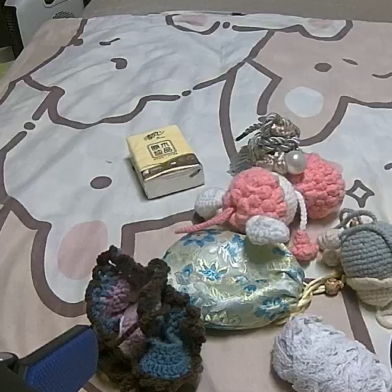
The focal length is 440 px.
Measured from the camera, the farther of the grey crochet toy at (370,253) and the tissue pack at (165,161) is the tissue pack.
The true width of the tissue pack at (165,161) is 5.6cm.
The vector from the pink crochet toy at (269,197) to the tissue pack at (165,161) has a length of 11.9cm.
